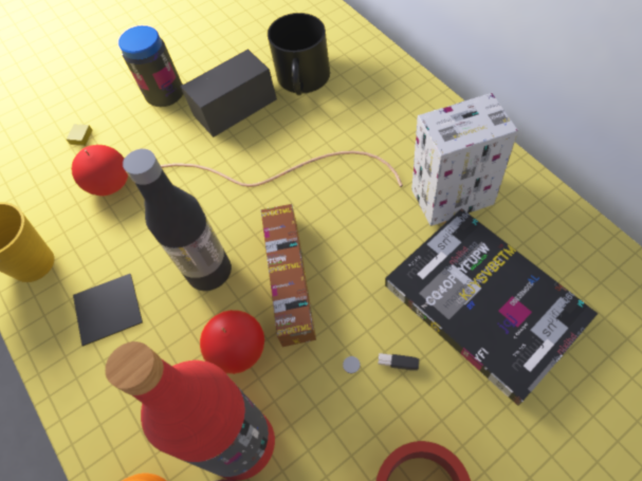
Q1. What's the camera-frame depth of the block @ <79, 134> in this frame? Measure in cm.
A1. Estimated at 84.5 centimetres.

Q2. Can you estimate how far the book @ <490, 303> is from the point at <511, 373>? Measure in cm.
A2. My estimate is 8.6 centimetres.

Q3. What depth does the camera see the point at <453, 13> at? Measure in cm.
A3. Around 88.6 centimetres.

